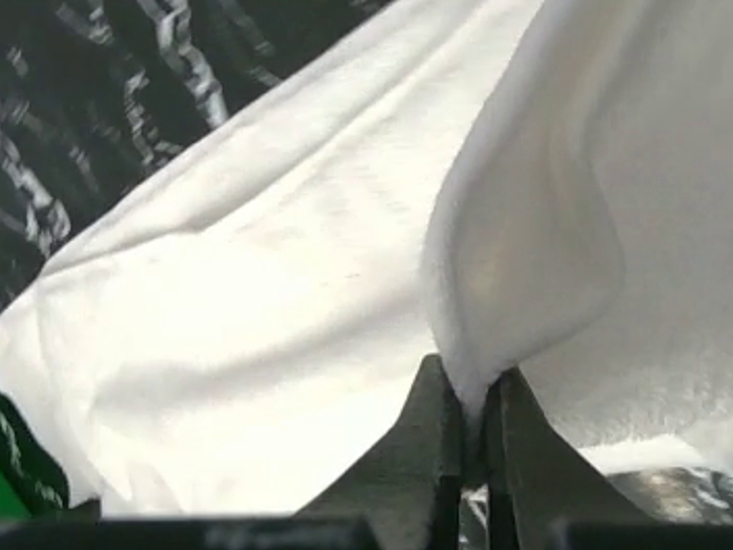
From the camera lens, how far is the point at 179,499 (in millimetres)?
530

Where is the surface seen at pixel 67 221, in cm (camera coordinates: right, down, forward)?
(-18.3, -3.4, 53.5)

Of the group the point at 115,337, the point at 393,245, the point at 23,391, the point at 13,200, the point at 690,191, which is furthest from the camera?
the point at 23,391

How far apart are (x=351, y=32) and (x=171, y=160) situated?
0.150 meters

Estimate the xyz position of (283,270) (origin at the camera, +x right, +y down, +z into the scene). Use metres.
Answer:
(-0.039, -0.002, 0.406)

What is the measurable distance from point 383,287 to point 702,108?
181 millimetres

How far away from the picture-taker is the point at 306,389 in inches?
16.54

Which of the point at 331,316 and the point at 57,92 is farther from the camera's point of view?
the point at 57,92

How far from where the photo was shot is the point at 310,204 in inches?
14.93

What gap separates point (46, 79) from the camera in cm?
48.6

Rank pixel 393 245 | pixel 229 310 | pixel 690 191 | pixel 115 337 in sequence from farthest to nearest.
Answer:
pixel 115 337 → pixel 229 310 → pixel 393 245 → pixel 690 191

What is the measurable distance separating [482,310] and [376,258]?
0.220 meters

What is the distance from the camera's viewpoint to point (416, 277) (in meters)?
0.351

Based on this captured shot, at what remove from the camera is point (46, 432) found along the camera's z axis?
0.667 m

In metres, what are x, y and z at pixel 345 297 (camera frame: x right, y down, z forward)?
(-0.009, 0.011, 0.384)

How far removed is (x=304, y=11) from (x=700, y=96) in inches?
7.22

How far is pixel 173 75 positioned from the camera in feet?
1.354

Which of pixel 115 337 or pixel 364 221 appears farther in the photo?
pixel 115 337

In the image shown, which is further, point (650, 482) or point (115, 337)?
point (115, 337)

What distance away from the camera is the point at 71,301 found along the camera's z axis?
0.540m

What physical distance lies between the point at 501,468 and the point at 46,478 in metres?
0.717

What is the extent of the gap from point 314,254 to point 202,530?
354 mm

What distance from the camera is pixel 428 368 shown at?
0.138 m
